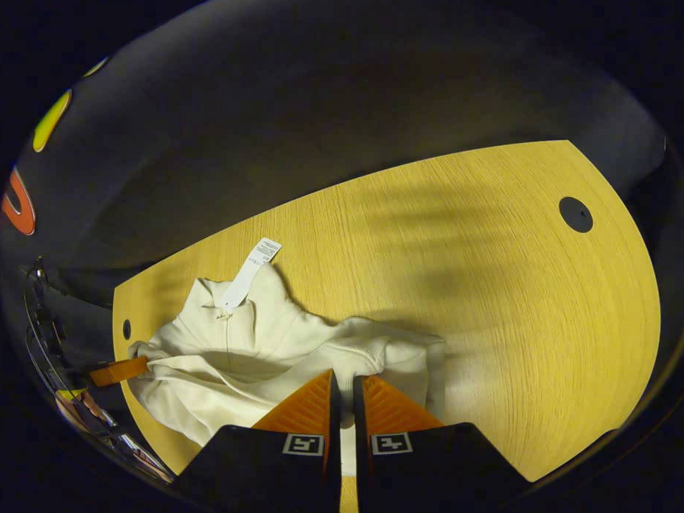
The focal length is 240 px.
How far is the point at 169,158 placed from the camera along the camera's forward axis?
0.187 meters

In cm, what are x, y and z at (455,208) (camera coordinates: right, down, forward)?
(12.9, -6.2, 24.2)

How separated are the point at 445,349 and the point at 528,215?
19.7 centimetres

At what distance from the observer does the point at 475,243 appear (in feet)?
0.718

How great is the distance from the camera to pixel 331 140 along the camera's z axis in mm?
230

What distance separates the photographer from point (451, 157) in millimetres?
274

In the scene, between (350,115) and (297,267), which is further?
(297,267)

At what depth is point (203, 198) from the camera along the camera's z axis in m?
0.268

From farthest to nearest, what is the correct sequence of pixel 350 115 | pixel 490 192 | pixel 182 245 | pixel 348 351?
pixel 182 245, pixel 490 192, pixel 350 115, pixel 348 351

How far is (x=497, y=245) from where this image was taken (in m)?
0.209

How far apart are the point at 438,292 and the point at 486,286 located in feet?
0.164

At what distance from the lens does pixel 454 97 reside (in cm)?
17.6

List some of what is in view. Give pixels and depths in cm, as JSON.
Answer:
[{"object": "garment", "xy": [257, 346], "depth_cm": 23.5}, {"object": "tabletop", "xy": [499, 288], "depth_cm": 19.2}]

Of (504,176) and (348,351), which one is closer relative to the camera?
(348,351)

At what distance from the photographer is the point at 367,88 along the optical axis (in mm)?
166

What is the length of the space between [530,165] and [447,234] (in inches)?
7.84

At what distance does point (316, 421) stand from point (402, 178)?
0.967 feet

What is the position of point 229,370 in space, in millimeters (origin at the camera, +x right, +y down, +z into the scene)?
(-135, 152, 227)
